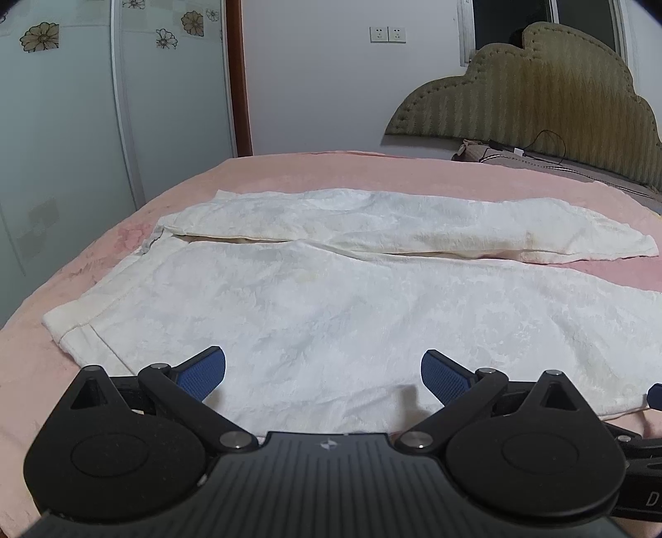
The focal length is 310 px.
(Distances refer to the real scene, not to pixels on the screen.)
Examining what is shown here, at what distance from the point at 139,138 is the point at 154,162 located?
12.7cm

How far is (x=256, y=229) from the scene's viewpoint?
34.2 centimetres

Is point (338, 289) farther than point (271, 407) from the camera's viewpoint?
Yes

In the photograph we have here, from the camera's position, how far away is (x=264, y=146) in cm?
169.6

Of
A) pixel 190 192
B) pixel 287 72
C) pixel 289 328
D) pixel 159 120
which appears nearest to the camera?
pixel 289 328

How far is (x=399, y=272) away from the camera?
0.911 ft

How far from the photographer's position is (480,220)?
0.338 meters

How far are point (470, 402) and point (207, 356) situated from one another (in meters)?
0.107

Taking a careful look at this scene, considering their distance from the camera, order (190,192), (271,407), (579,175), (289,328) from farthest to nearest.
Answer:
(579,175)
(190,192)
(289,328)
(271,407)

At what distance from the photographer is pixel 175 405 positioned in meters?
0.073

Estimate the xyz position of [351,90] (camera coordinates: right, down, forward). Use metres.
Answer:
(0.123, -1.019, 1.440)

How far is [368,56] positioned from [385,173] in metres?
1.179

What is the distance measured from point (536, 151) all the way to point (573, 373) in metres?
1.713

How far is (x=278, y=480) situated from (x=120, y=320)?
0.248m

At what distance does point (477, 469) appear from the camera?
4.9cm

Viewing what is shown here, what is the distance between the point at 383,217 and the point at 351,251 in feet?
0.254

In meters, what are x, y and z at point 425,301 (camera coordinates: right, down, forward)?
(0.078, 0.017, 0.242)

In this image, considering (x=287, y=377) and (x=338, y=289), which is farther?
(x=338, y=289)

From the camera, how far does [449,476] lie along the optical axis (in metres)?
0.050

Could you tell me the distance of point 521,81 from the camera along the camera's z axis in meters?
1.150

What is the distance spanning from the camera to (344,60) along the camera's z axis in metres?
1.359

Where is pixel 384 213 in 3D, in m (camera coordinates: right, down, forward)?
(0.068, -0.081, 0.370)

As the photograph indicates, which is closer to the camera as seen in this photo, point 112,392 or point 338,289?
point 112,392
